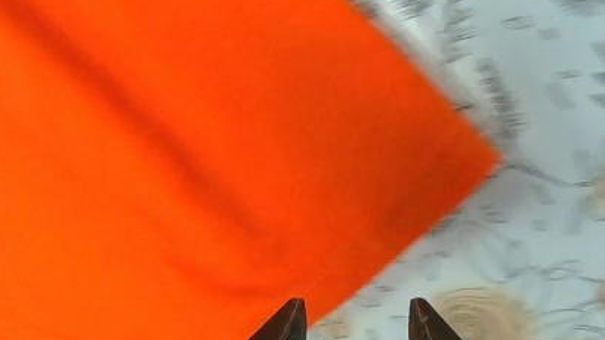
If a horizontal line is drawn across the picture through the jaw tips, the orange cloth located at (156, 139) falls above it.
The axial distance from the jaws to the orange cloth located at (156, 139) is 7.0cm.
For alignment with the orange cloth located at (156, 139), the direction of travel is left.
